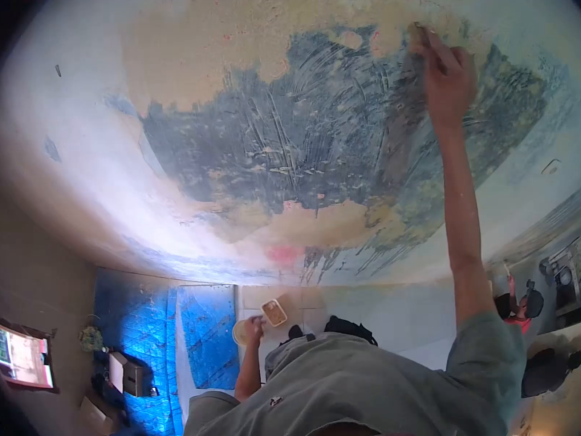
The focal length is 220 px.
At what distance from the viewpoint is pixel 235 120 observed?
0.364 metres

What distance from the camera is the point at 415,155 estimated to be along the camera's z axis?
1.359 ft

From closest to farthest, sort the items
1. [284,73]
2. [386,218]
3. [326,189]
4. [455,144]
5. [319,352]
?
1. [455,144]
2. [284,73]
3. [319,352]
4. [326,189]
5. [386,218]

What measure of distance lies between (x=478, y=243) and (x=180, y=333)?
1.697m

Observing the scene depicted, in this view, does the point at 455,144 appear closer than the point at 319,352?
Yes

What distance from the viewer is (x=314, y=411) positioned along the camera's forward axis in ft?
0.595

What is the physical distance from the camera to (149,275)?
149.8 centimetres

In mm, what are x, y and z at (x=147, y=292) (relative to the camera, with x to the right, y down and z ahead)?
(-1144, 567, 1429)

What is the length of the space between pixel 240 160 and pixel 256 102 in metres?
0.148

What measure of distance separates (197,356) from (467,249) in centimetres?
162.7

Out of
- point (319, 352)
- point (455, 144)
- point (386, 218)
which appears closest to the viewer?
point (455, 144)

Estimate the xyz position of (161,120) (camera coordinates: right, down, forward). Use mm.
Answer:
(-249, -185, 344)

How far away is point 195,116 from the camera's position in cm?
34.9

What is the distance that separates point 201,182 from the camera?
52.0 centimetres

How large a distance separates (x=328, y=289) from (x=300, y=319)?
285mm

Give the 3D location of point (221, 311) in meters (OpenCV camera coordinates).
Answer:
(-0.480, 0.630, 1.389)

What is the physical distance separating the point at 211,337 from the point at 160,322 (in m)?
0.441

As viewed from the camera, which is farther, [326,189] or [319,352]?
[326,189]

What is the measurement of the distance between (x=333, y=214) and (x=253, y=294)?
1.049 metres

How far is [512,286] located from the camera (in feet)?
3.286

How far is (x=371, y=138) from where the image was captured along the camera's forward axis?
15.27 inches

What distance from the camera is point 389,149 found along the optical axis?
40.7cm

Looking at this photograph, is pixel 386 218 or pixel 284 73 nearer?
pixel 284 73
